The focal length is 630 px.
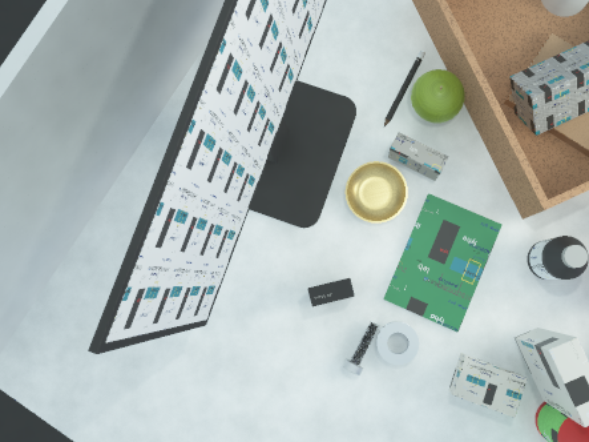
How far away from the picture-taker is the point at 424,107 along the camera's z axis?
92.2 cm

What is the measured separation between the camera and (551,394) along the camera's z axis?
0.852m

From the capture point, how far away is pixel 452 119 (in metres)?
0.977

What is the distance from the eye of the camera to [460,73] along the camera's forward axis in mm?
924

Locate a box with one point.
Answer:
(587, 76)

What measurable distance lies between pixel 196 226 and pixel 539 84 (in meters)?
0.546

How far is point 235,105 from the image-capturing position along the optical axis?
24.97 inches

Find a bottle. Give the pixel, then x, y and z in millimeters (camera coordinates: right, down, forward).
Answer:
(577, 438), at (351, 269, 772)

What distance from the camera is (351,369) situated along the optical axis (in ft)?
3.044

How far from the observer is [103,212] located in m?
1.025

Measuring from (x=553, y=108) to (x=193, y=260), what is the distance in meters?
0.566

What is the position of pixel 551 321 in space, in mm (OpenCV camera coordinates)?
(386, 150, 931)

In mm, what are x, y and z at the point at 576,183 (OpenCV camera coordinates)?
(433, -58, 944)

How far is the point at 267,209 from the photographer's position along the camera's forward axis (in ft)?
3.233
